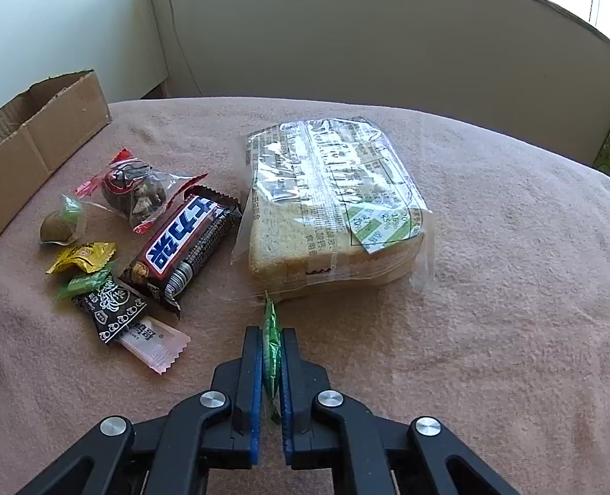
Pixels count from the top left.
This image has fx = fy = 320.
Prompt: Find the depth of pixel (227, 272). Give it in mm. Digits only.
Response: 155

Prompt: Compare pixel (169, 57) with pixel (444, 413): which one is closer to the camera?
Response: pixel (444, 413)

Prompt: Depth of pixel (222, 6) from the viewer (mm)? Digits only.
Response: 523

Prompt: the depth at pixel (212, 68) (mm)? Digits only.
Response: 640

